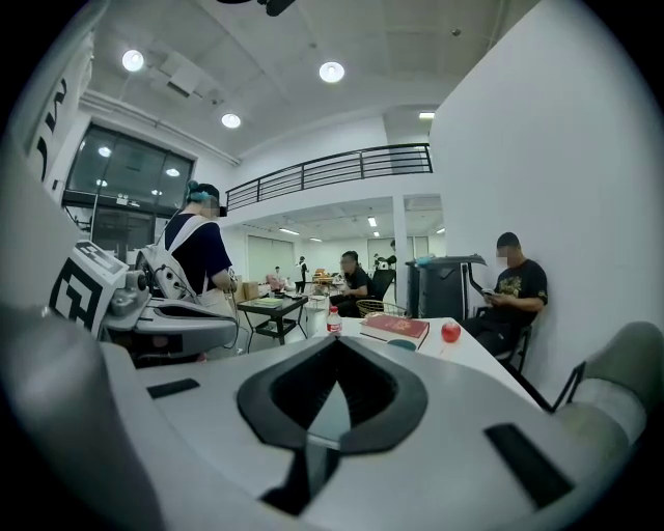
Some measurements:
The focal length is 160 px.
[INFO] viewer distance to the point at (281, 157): 401 cm
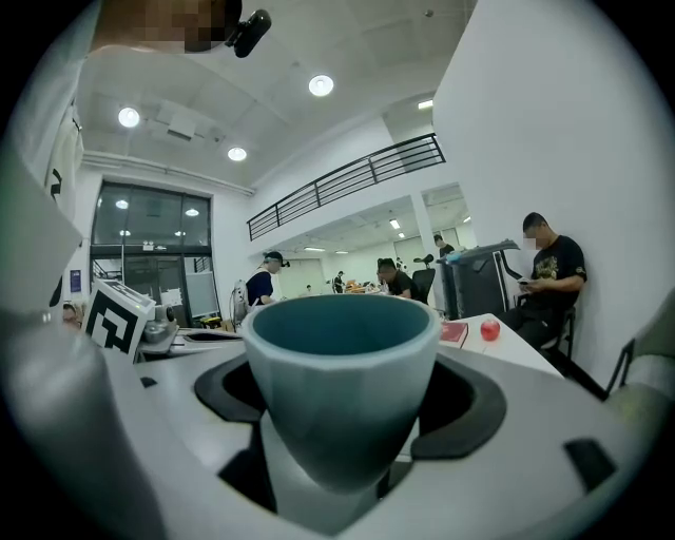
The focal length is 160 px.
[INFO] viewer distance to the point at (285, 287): 656 cm
